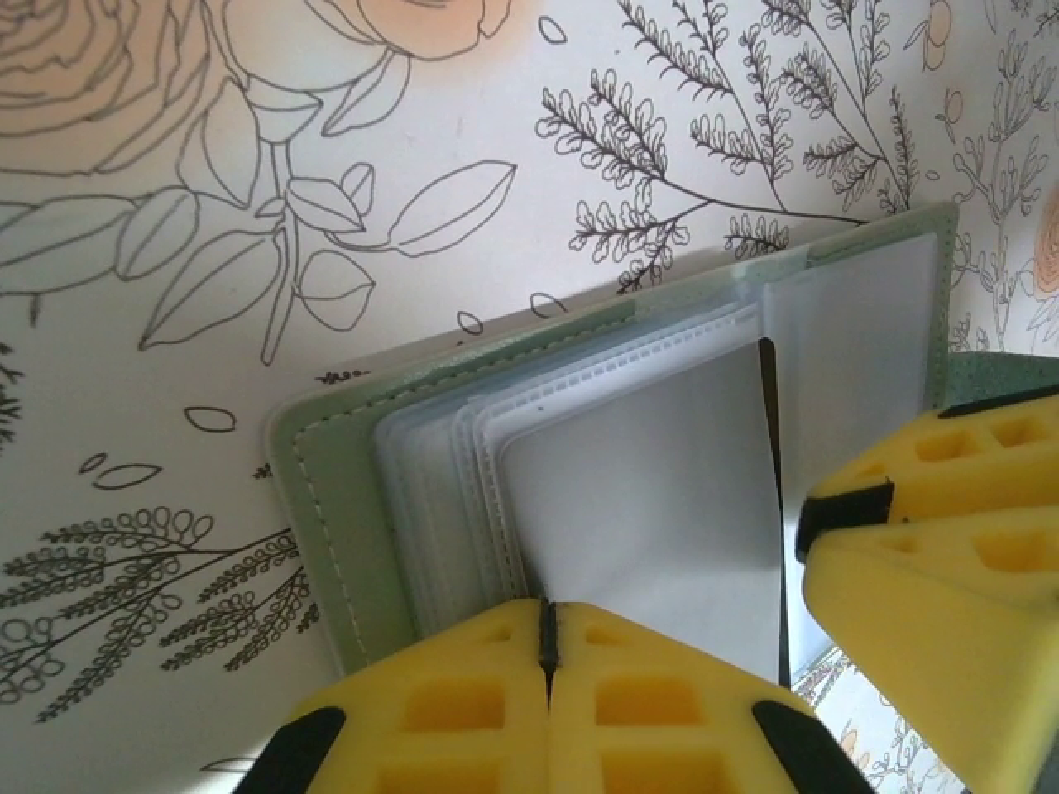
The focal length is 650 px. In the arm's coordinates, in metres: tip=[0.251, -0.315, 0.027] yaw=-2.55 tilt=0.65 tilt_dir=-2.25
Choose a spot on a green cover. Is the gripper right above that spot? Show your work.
Green cover: at (323, 497)
Where the gripper would land: (516, 608)
Gap right in the image ≈ -0.026 m
Gap up in the image ≈ 0.024 m
Image right, in the arm's axes = (cos(yaw), sin(yaw)) = (cos(-2.55), sin(-2.55)) = (-0.830, -0.558)
Image up, in the arm's axes = (-sin(yaw), cos(yaw)) = (0.558, -0.830)
Move = gap right × image right + gap up × image up = -0.026 × (-0.830, -0.558) + 0.024 × (0.558, -0.830) = (0.035, -0.005) m
New position = tip + move = (0.251, -0.315) + (0.035, -0.005) = (0.286, -0.320) m
Length of the move = √(0.035² + (-0.005)²) = 0.035 m
Lined up (within 0.02 m)? 0.035 ≥ 0.02, so no
